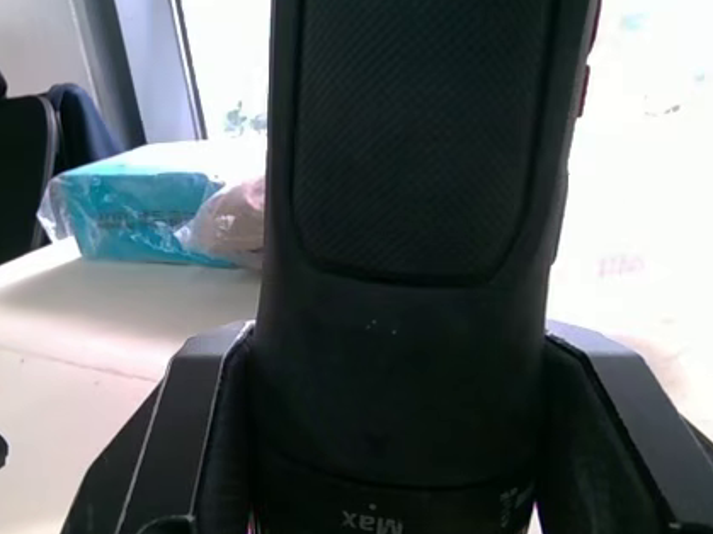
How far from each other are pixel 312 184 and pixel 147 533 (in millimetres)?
38

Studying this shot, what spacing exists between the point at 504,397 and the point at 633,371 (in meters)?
0.014

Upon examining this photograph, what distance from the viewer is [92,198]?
649 millimetres

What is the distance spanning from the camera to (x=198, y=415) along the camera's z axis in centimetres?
6.9

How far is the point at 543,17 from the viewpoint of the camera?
6.6 centimetres

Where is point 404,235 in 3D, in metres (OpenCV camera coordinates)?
(0.005, -0.003, 0.069)

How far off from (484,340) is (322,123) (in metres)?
0.029

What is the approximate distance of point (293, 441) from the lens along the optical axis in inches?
3.03

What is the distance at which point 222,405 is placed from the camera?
0.072 m

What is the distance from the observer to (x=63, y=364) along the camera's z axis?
0.450 meters

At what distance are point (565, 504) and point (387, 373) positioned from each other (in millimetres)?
26

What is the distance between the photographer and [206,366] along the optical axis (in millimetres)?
77

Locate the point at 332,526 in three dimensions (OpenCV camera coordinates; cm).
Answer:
(-0.3, 3.1, 7.8)

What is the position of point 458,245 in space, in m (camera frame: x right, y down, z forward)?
(0.010, -0.002, 0.069)

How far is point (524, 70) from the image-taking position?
6.6 centimetres

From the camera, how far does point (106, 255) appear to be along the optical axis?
2.176ft
